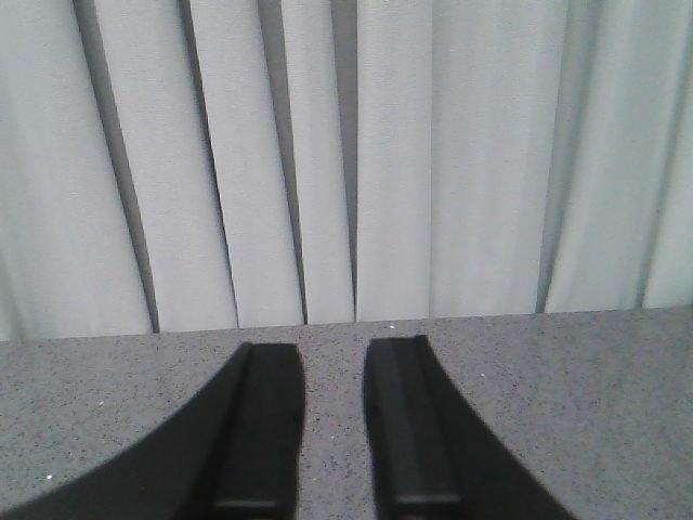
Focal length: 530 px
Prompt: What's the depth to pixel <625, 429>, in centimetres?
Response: 49.0cm

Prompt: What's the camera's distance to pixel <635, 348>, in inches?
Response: 23.6in

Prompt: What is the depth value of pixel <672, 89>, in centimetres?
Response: 59.4cm

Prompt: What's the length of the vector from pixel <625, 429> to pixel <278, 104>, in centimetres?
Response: 45.4cm

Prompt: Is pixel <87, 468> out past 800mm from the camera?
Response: no

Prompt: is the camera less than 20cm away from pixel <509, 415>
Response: no

